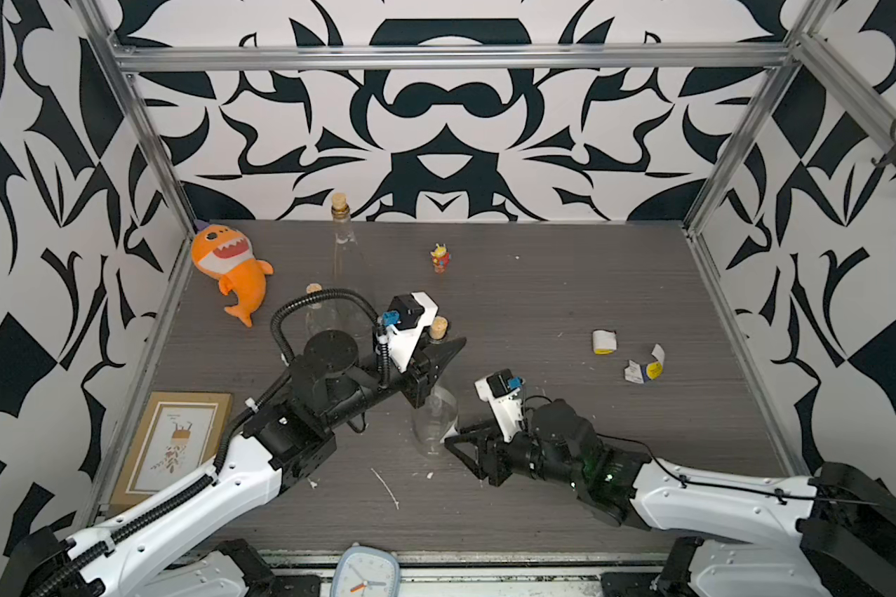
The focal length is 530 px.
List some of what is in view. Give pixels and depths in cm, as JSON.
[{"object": "clear glass bottle with cork", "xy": [343, 273], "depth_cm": 90.6}, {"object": "orange shark plush toy", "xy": [241, 276], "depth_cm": 106.3}]
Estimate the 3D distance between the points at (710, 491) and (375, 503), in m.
0.500
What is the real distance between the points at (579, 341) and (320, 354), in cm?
64.2
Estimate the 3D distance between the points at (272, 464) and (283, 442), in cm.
2.9
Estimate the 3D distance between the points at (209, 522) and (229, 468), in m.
0.051
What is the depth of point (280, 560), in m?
0.810
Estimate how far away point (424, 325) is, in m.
0.601
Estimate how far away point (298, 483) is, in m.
0.563
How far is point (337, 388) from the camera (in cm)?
55.5
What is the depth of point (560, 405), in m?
0.656
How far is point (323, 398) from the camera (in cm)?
55.6
